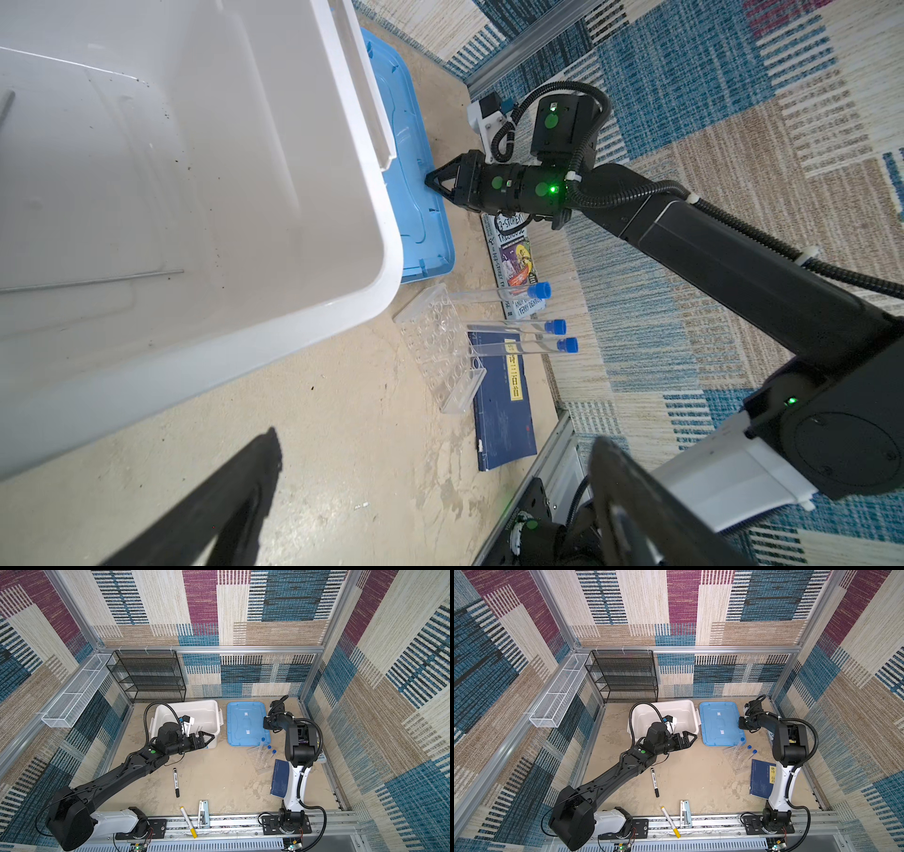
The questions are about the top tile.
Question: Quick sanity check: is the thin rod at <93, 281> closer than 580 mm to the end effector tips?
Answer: Yes

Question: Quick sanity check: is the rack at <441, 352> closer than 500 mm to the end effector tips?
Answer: Yes

